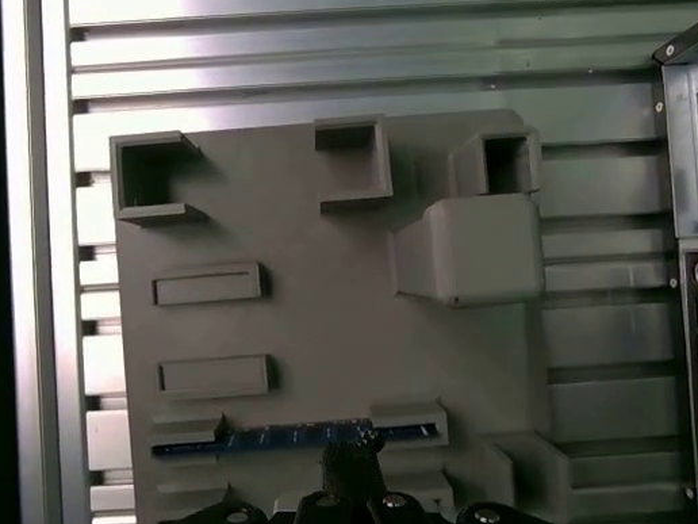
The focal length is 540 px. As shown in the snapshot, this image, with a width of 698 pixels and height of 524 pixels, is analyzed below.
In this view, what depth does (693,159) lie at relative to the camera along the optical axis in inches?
11.16

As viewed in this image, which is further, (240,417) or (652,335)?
(652,335)

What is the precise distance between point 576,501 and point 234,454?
0.183 metres

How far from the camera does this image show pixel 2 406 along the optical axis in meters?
1.029

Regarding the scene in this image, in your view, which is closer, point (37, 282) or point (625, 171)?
point (37, 282)

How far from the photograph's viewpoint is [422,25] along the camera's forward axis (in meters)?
0.290

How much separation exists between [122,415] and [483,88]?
25.9 centimetres

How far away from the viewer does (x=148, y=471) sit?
0.271 meters

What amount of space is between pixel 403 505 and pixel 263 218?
18.5 cm

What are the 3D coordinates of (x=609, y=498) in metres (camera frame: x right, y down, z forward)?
(0.138, 0.126, 0.294)

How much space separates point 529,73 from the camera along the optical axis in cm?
29.3

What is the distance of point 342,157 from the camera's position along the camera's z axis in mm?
276

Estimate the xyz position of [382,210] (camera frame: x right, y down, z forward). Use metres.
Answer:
(0.017, -0.027, 0.278)

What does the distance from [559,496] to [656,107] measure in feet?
0.673

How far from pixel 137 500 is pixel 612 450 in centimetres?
25.2

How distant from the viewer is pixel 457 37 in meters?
0.291

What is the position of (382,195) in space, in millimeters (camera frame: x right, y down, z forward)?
(14, -29, 238)

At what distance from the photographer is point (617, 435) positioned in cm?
29.3

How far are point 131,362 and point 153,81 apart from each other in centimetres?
14.9

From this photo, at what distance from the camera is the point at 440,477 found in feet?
0.886

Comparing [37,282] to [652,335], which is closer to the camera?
[37,282]
